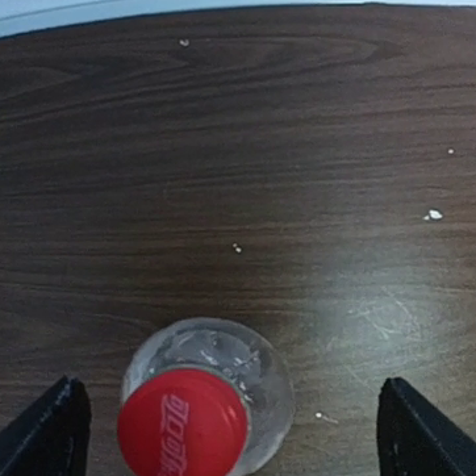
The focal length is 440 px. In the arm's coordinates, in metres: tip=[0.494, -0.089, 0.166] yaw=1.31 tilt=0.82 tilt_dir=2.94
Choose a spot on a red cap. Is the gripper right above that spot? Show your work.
Red cap: at (183, 424)
Going straight down, the gripper lands at: (233, 403)
Offset right in the picture ≈ -0.010 m
Offset up in the picture ≈ -0.005 m
Picture right, in the arm's axes = (cos(yaw), sin(yaw)) = (cos(1.31), sin(1.31)) = (0.258, 0.966)
Picture up, in the arm's axes = (-sin(yaw), cos(yaw)) = (-0.966, 0.258)
Move = offset right × picture right + offset up × picture up = -0.010 × (0.258, 0.966) + (-0.005) × (-0.966, 0.258) = (0.002, -0.011) m
Goal = tip + move = (0.494, -0.089) + (0.002, -0.011) = (0.496, -0.100) m
Distance to move = √(0.002² + (-0.011)²) = 0.011 m
Lined up (within 0.02 m)? 0.011 < 0.02, so yes
